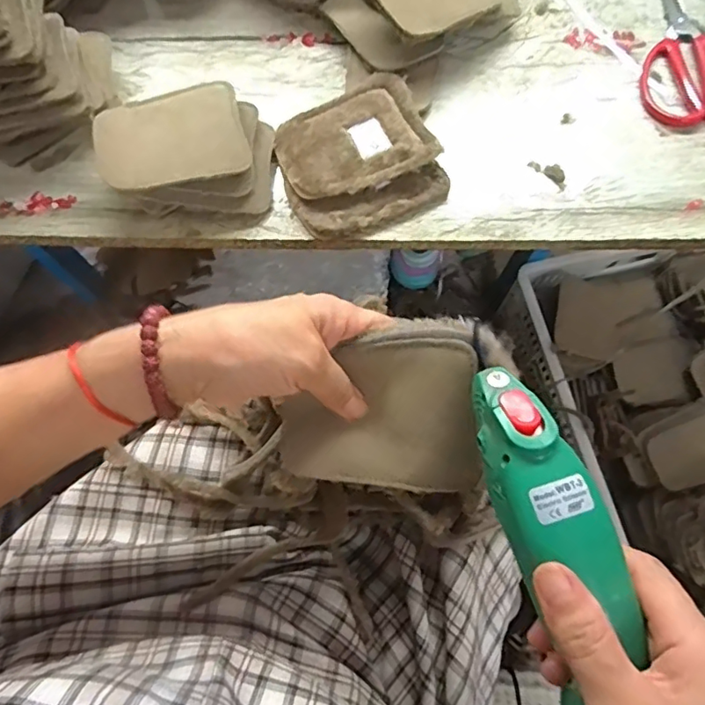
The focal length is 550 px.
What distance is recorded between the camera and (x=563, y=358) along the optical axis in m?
0.786

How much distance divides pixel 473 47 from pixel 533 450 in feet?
1.456

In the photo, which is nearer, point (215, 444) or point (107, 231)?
point (215, 444)

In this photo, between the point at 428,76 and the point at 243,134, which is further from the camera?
the point at 428,76

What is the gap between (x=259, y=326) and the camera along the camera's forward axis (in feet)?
0.853

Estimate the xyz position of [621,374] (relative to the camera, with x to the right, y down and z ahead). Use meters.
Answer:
(0.415, 0.035, 0.844)

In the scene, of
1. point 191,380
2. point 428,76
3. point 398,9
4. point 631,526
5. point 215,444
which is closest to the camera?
point 191,380

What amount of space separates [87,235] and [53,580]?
0.267 metres

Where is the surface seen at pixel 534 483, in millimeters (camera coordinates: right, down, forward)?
(78, 56, 234)

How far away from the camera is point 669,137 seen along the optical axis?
1.605ft

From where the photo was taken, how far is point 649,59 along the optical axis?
1.699 feet

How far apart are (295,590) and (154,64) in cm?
48.4

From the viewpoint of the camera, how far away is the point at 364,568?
435mm

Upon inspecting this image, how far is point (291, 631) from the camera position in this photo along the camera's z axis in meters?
0.347

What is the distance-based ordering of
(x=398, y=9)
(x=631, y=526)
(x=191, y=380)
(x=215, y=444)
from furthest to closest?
1. (x=631, y=526)
2. (x=398, y=9)
3. (x=215, y=444)
4. (x=191, y=380)

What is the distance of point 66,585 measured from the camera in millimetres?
358

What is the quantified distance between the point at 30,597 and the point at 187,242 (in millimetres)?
282

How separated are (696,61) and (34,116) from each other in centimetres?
58.6

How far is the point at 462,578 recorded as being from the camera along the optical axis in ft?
1.341

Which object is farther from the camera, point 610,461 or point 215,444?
point 610,461

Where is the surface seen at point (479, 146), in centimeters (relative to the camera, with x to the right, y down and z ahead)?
(11.3, -18.4, 48.8)

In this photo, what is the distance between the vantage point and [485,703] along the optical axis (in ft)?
1.381

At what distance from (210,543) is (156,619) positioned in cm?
5.5
